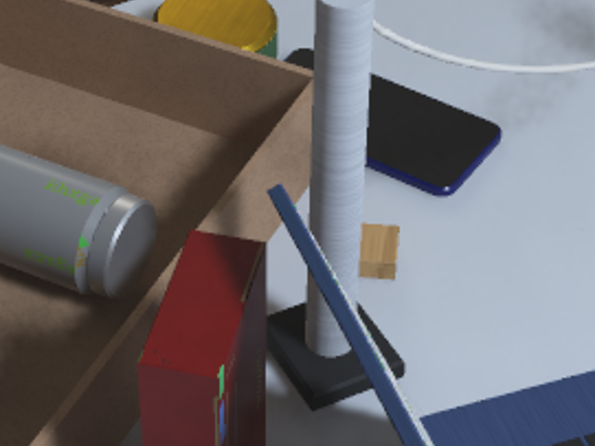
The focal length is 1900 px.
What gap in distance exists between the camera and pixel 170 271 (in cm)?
105.3

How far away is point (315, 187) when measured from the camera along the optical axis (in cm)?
100.9

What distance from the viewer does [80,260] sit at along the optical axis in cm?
109.7

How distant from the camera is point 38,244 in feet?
3.621

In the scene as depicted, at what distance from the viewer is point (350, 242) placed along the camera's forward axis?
40.60 inches

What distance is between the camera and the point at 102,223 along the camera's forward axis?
3.592ft

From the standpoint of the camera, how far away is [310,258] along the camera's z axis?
2.850 feet

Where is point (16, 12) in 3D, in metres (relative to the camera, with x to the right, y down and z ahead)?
(-0.187, -0.140, 1.262)

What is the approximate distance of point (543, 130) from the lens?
126.1cm

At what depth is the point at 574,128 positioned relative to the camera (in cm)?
126.3
